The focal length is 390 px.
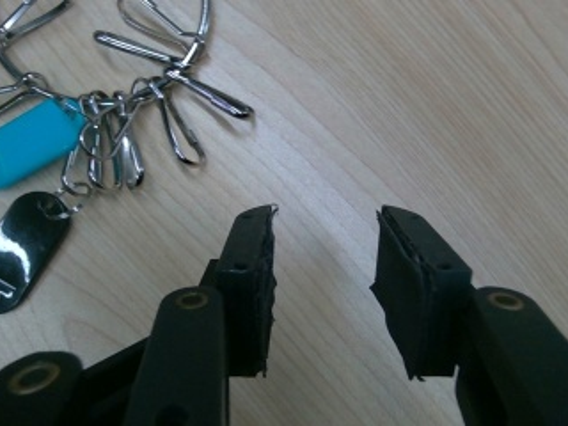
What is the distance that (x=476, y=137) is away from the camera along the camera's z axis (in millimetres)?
153

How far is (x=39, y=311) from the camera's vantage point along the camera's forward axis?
13.9cm

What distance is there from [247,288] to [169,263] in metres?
0.08

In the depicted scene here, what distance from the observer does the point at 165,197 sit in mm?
146

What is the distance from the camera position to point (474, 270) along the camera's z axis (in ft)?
0.48

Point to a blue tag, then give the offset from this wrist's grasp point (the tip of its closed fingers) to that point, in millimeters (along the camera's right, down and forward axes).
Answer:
(23, 142), offset (-105, -34, 28)

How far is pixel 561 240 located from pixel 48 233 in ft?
0.64

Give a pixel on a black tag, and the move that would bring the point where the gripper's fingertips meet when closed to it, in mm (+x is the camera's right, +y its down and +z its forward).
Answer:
(16, 252), offset (-107, 6, 26)

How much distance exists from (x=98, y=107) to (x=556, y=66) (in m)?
0.19

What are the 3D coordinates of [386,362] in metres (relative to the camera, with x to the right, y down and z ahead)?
(0.038, 0.056, 0.142)

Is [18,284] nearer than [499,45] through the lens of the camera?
Yes

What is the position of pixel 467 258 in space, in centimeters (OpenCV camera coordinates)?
(7.1, 1.8, 14.7)

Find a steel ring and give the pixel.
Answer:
[128,45]

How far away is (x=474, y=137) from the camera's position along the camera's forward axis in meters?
0.15

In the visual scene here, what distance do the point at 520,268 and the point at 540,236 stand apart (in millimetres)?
15

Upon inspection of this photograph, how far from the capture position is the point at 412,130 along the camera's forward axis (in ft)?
0.50

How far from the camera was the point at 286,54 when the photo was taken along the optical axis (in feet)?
0.51

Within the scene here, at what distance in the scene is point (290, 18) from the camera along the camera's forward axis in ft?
0.51
